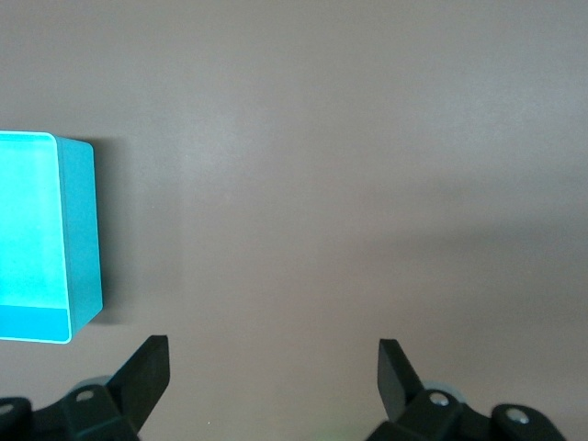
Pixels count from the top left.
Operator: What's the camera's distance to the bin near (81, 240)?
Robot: About 57.8 centimeters
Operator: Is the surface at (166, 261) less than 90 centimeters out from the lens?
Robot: Yes
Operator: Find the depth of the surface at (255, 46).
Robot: About 55.5 centimeters
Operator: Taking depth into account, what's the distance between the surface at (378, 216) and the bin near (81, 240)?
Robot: About 48.7 centimeters
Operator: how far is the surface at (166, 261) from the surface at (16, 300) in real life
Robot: About 30.3 centimeters
